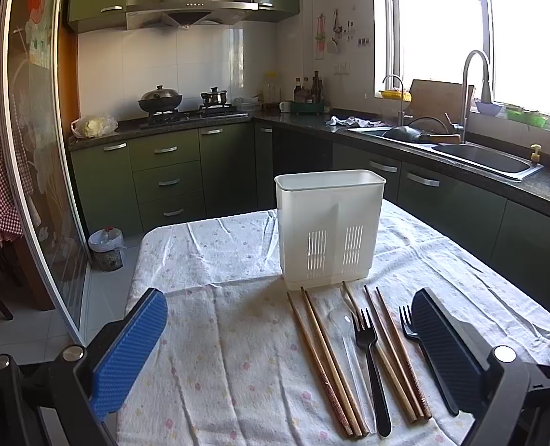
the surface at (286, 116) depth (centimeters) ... 192
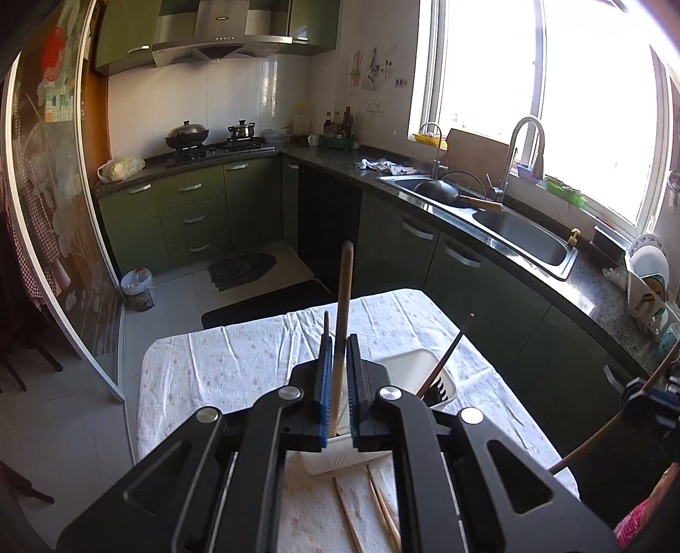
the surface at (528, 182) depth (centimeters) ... 88
